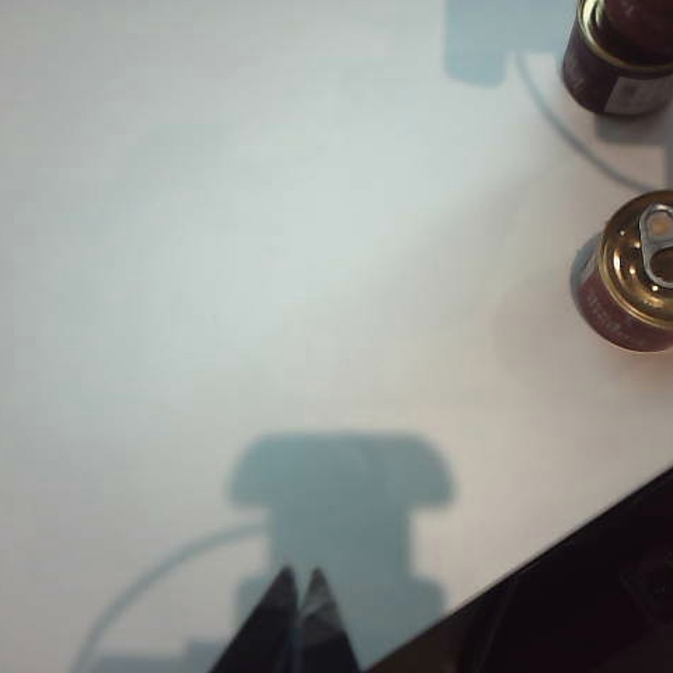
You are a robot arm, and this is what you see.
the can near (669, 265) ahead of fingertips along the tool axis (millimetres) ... 150
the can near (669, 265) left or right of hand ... right
